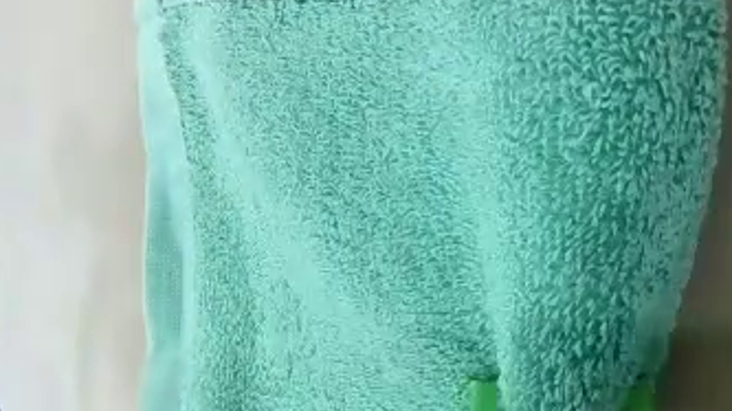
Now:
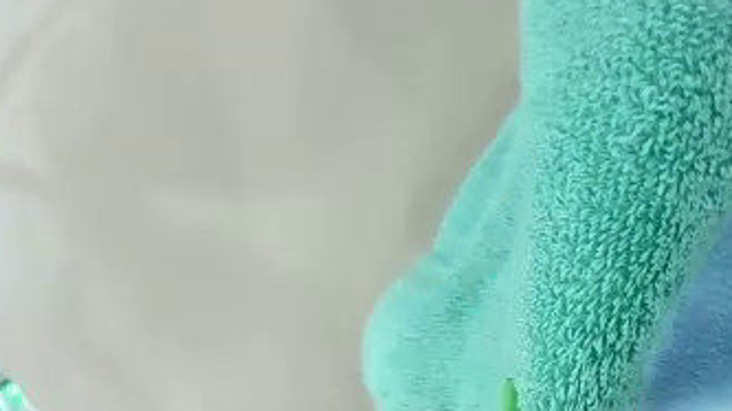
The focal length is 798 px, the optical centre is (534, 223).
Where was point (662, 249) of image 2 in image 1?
moved
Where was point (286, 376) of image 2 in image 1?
out of view
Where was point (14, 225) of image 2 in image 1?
out of view
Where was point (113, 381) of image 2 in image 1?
out of view
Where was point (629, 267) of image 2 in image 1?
moved
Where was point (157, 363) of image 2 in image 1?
out of view
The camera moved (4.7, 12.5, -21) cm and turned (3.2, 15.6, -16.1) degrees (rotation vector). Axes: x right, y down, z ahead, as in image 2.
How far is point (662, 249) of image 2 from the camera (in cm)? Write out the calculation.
Same point in image 1: it moved, so can't triangulate
Estimated depth ≈ 13.6 cm
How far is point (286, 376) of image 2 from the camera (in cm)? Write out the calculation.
Same point in image 1: out of view, so can't triangulate
Estimated depth ≈ 40.5 cm
